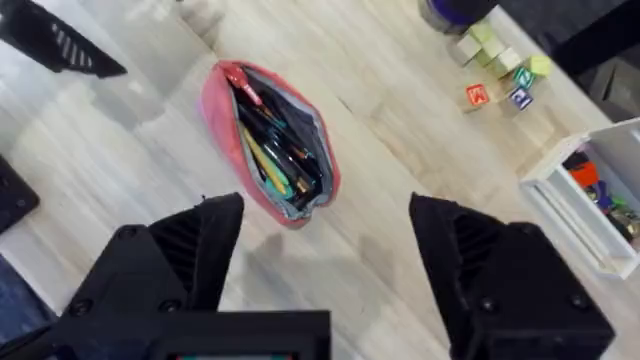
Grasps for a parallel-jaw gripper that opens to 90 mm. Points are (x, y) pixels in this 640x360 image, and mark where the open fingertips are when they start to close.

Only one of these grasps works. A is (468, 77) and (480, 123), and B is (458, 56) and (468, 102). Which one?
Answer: A

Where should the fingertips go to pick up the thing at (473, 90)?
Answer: [[448, 105], [491, 94]]

